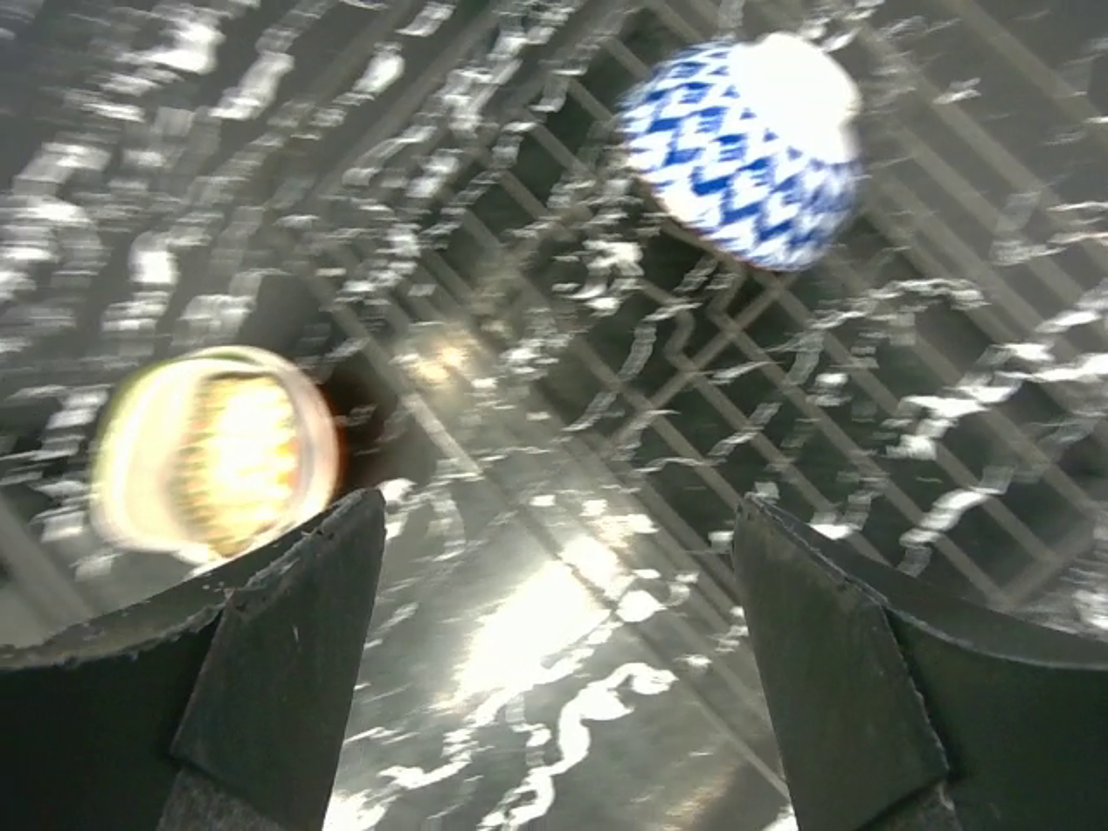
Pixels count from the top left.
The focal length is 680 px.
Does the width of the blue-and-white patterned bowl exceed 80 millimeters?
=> Yes
